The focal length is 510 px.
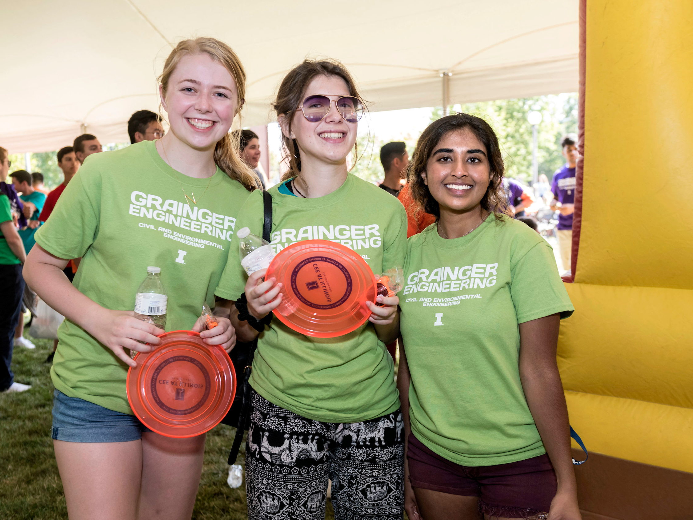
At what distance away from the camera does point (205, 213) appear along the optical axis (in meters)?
1.86

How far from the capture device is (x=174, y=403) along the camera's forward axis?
1701mm

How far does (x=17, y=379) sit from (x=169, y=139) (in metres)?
5.58

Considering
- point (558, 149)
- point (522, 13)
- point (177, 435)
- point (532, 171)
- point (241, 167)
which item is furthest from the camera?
point (558, 149)

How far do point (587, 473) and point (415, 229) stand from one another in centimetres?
126

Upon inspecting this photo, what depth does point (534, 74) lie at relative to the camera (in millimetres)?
6887

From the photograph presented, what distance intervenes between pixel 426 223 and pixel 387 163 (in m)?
3.17

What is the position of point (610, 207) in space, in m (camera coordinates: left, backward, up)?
(-1.05, -2.04, 0.21)

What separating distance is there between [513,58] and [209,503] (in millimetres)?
6321

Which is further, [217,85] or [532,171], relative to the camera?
[532,171]

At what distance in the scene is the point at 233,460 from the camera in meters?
1.94

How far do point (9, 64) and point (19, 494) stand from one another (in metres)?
6.69

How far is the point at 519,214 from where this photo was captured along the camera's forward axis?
7681 mm

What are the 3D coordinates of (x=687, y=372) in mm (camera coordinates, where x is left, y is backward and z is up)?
(-1252, -1886, -414)

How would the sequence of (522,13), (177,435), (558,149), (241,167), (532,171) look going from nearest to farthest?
(177,435)
(241,167)
(522,13)
(532,171)
(558,149)

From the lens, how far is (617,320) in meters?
2.01

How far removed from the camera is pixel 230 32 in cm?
666

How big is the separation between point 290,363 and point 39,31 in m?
7.10

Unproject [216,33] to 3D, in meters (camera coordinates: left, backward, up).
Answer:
(1.71, -6.70, 2.97)

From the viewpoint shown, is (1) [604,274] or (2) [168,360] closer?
(2) [168,360]

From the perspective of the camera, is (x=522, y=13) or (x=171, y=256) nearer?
(x=171, y=256)

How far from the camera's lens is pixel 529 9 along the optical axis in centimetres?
580

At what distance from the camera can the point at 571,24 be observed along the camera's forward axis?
602 cm
